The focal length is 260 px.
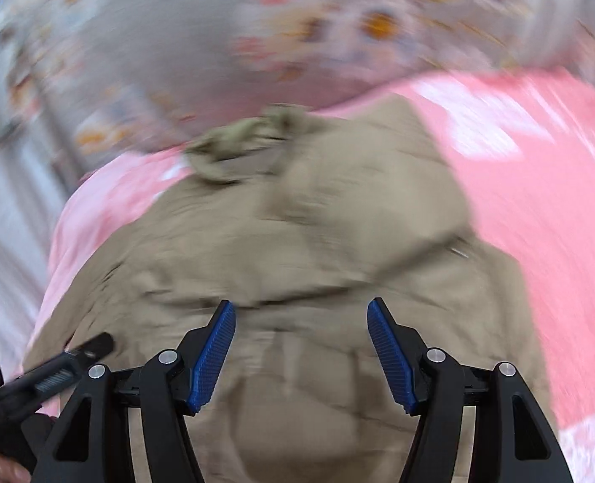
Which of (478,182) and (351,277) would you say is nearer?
(351,277)

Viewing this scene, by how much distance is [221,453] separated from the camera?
13.4 cm

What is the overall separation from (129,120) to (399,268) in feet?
2.16

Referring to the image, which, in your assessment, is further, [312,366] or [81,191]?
[81,191]

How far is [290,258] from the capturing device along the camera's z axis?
0.24 metres

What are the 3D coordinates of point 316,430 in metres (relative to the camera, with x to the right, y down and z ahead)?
(0.011, 0.117, 0.130)

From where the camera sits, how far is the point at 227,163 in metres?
0.43

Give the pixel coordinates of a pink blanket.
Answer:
(553,193)

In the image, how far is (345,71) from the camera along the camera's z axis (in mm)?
418

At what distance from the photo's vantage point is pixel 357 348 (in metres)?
0.16

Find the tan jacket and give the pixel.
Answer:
[300, 244]

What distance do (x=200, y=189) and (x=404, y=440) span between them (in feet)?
1.39

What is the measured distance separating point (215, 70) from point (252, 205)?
30.3cm

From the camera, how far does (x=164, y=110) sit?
0.48 m

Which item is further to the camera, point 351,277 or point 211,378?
point 351,277

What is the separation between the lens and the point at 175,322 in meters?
0.23

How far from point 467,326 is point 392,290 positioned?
6.1 centimetres

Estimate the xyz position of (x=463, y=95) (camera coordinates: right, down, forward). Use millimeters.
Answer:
(319, -282, 370)

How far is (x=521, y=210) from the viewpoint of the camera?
202 millimetres
